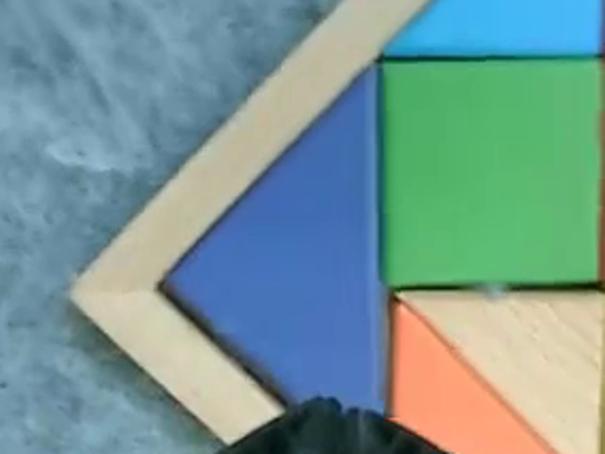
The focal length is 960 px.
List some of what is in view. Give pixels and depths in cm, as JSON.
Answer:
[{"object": "green square", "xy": [493, 171], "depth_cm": 15.0}, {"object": "square wooden tray", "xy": [341, 56], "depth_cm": 15.1}, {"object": "slim orange triangle", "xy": [480, 429], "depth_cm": 15.5}]

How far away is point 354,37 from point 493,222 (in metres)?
0.036

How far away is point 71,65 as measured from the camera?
0.162 metres

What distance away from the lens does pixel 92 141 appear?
16.3cm

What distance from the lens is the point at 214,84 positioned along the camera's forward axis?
16.1 centimetres

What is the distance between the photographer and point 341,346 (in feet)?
0.508

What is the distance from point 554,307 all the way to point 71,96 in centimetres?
8.6

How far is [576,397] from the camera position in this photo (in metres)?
0.153

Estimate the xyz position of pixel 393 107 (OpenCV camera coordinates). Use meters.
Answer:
(0.014, -0.019, 0.150)

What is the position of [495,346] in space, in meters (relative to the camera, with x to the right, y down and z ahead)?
(0.031, 0.019, 0.153)

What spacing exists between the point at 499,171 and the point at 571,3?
28 mm

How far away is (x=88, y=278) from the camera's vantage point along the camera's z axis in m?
0.157

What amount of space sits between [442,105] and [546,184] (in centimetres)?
2.1

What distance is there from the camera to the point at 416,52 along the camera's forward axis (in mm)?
149

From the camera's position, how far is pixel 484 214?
150 mm
